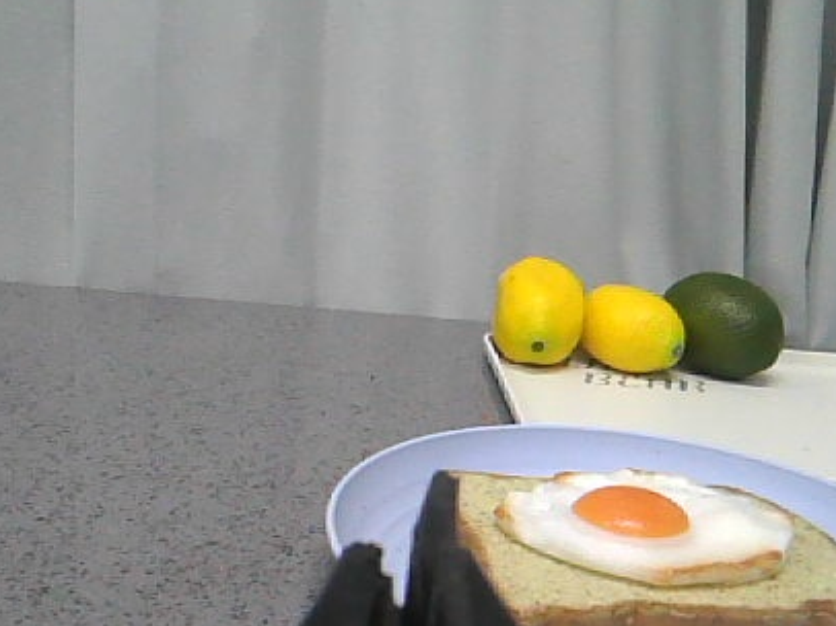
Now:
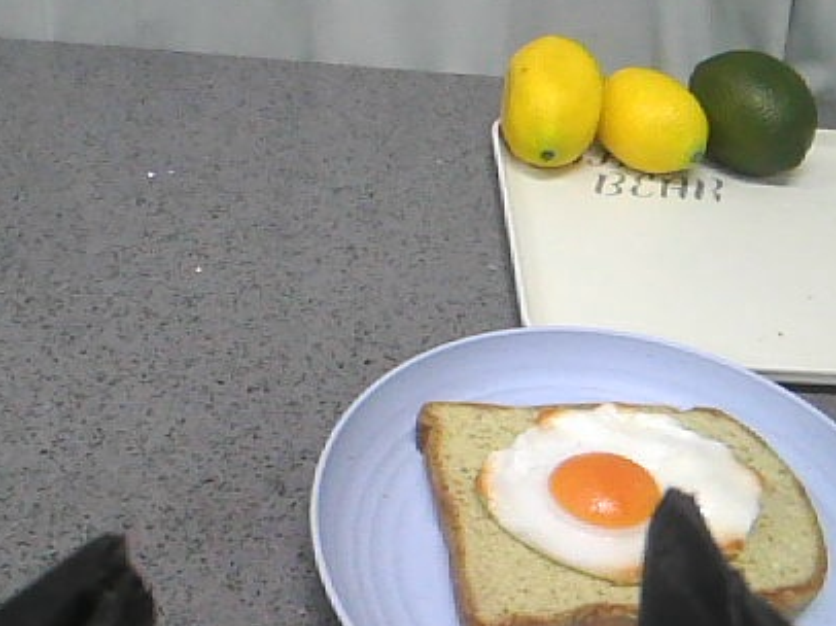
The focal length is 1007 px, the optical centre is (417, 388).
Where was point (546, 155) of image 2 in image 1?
[536, 347]
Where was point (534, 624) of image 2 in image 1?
[570, 613]
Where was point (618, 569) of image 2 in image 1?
[655, 569]
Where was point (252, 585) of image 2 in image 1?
[258, 616]
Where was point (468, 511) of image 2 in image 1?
[490, 538]
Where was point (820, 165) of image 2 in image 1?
[790, 376]
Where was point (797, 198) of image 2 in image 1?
[776, 393]
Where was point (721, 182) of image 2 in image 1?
[702, 382]
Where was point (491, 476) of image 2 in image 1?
[511, 508]
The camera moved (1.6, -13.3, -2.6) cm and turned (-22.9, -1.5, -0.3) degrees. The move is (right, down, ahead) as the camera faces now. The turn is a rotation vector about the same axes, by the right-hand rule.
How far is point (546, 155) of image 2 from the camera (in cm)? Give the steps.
Match in image 1: (536, 347)
Lens distortion: small
Corrected for the turn = (536, 347) rotated by (22.9, 1.5, 0.3) degrees = (578, -87)
Parallax in y = -87 − 155 = -242 px
Pixels from centre = -87 − 388 = -475 px
Depth = (focal length × move down − pixels from centre × move ahead) ÷ parallax = (1007 × (-13.3) − (-475) × (-2.6)) ÷ (-242) = (-13393.1 − 1235) ÷ (-242) = -14628.1 ÷ (-242) = 60.4 cm
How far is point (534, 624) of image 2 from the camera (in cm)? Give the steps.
Match in image 1: (570, 613)
Lens distortion: small
Corrected for the turn = (570, 613) rotated by (22.9, 1.5, 0.3) degrees = (596, 206)
Parallax in y = 206 − 624 = -418 px
Pixels from centre = 206 − 388 = -182 px
Depth = (focal length × move down − pixels from centre × move ahead) ÷ parallax = (1007 × (-13.3) − (-182) × (-2.6)) ÷ (-418) = (-13393.1 − 473.2) ÷ (-418) = -13866.3 ÷ (-418) = 33.2 cm
